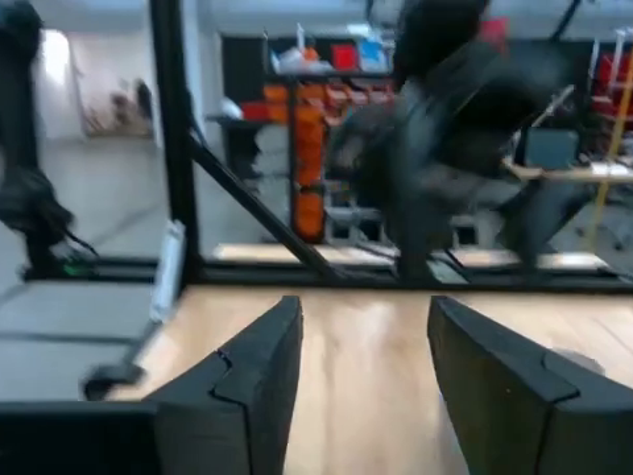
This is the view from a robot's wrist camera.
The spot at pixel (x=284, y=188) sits 273.3 cm from the camera.
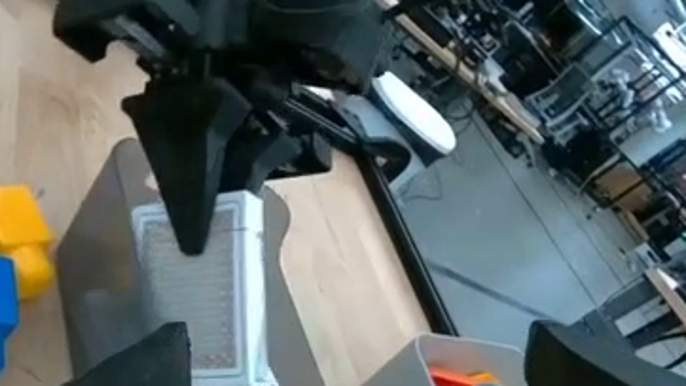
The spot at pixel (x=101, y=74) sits 51.4 cm from the camera.
